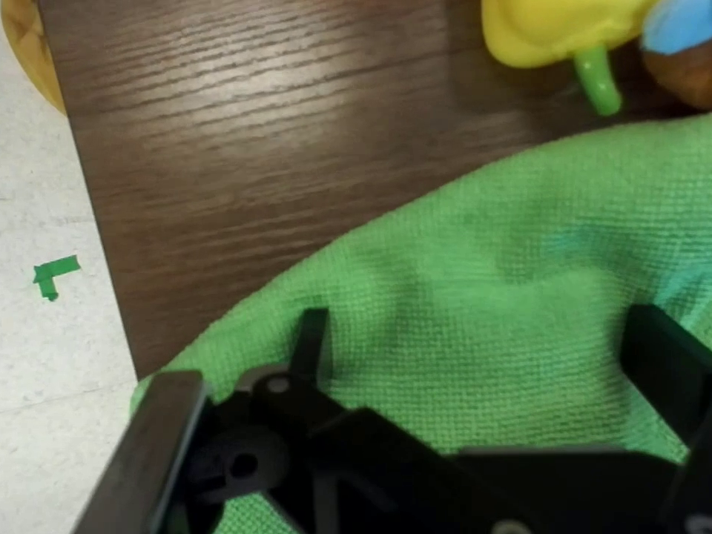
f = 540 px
is the camera less than 70 mm away from the surface at <173, 314> no
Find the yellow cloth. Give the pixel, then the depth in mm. I don't see a yellow cloth.
Depth to the surface at <552, 420>, please. 145 mm
Give the pixel coordinates of the tabletop. <239, 141>
